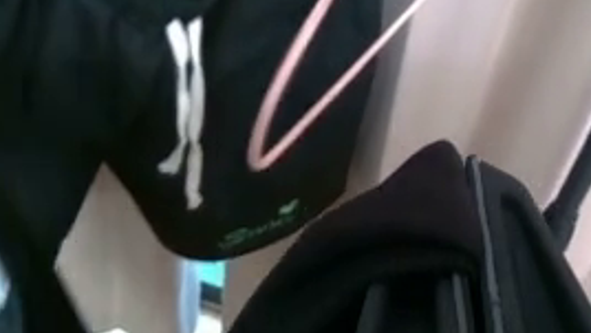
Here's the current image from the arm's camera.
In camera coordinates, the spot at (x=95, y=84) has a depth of 0.509 m.
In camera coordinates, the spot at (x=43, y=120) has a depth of 0.525 m.
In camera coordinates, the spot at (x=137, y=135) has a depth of 0.562 m.
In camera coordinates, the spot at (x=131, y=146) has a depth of 0.572 m.
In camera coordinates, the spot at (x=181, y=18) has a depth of 0.503 m.
